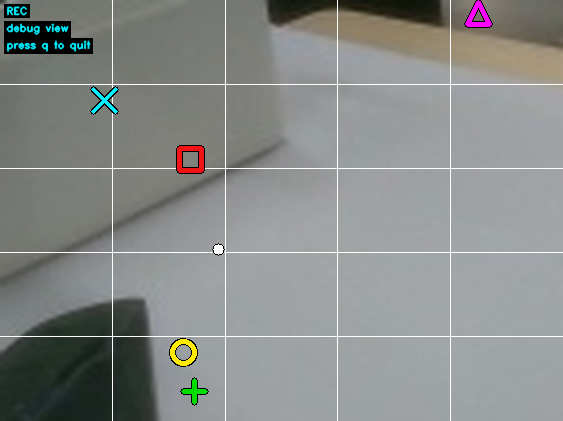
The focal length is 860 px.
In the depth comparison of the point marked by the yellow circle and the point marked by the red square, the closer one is the point marked by the yellow circle.
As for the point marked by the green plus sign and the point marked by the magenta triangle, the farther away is the point marked by the magenta triangle.
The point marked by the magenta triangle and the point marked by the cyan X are two hundred forty-two centimetres apart.
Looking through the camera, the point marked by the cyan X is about forty-one centimetres away.
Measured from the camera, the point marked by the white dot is forty-one centimetres away.
